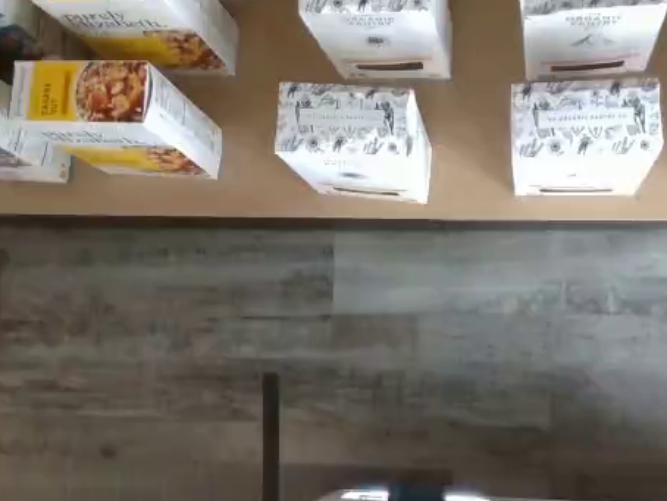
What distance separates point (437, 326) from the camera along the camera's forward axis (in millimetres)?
1000

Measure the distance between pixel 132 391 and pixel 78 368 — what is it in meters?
0.076

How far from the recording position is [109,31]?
3.020 feet

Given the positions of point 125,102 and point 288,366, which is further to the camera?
point 288,366

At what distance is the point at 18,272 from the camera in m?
1.126

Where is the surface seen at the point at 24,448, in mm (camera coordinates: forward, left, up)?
(1091, 375, -241)

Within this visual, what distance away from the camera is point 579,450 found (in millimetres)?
946

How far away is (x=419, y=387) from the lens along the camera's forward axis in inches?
39.13

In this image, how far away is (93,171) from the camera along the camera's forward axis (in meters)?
1.046

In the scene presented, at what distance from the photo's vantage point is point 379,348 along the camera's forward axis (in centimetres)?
101.1

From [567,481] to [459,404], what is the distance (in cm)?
14.2

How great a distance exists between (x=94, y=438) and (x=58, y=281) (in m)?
0.199

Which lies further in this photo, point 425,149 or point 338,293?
point 338,293

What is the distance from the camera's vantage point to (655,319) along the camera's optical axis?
0.948 m

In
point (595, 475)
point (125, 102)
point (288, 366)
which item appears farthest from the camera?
point (288, 366)

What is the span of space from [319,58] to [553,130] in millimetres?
348

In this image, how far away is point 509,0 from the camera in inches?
38.21

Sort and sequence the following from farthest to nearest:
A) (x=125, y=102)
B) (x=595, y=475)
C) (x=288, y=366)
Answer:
1. (x=288, y=366)
2. (x=595, y=475)
3. (x=125, y=102)

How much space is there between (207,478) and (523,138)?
0.552 metres

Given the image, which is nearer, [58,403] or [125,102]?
[125,102]

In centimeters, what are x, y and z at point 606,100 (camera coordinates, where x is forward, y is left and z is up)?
(74.3, -22.9, 12.6)

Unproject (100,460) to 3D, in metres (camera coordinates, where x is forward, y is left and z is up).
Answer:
(1.067, 0.278, -0.251)

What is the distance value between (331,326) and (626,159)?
0.409 metres
